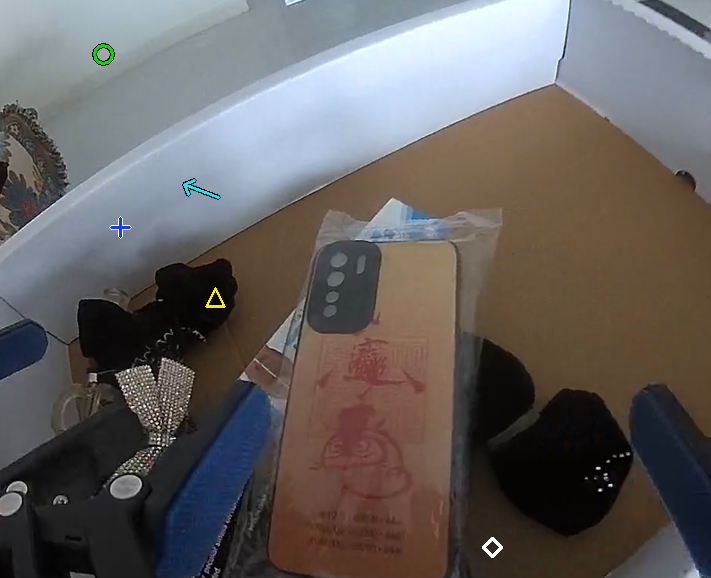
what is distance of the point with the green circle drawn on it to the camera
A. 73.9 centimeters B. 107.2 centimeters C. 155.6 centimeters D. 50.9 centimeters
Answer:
C
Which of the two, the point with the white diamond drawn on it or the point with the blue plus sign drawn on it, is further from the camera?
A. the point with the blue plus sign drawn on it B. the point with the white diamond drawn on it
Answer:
A
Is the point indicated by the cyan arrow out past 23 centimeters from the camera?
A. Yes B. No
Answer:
A
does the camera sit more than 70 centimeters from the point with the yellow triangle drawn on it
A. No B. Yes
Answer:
A
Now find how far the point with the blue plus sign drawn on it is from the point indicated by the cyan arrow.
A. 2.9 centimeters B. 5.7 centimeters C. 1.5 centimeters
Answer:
B
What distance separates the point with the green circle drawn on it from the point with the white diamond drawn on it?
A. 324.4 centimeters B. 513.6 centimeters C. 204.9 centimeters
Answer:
C
